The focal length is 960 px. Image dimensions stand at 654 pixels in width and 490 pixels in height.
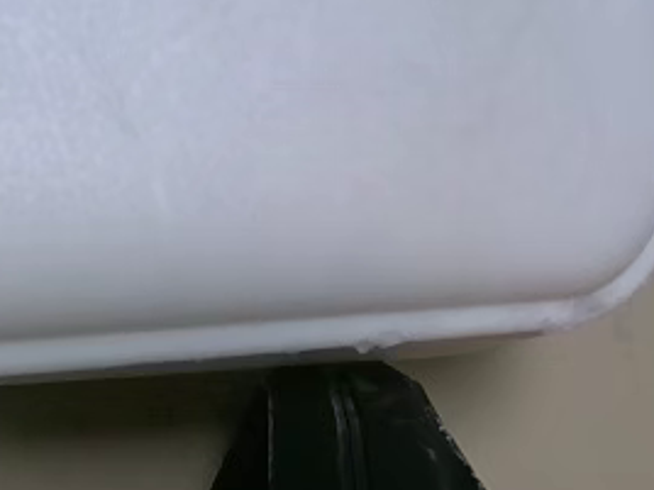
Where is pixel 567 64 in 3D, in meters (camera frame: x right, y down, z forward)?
(0.023, -0.017, 0.098)

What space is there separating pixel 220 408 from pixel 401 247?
0.111 feet

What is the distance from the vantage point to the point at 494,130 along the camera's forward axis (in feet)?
0.309

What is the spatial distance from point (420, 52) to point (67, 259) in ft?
0.125

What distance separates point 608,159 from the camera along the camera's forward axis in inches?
3.87

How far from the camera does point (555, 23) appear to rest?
98 millimetres

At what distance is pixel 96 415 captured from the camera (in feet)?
0.349

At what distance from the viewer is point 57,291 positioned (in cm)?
8.2

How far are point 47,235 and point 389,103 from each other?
0.110 ft

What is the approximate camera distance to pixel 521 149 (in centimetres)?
9.5

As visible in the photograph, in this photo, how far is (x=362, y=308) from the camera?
91 millimetres

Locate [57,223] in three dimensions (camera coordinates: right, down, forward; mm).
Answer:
(-23, -2, 82)

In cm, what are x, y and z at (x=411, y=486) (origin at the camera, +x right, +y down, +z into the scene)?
(0.7, 2.2, 8.6)

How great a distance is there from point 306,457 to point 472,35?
4.3 cm

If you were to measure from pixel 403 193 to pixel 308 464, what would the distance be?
2.6cm

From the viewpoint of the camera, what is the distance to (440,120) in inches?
3.64

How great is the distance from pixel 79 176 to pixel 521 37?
0.044m

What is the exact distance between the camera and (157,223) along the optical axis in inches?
3.32
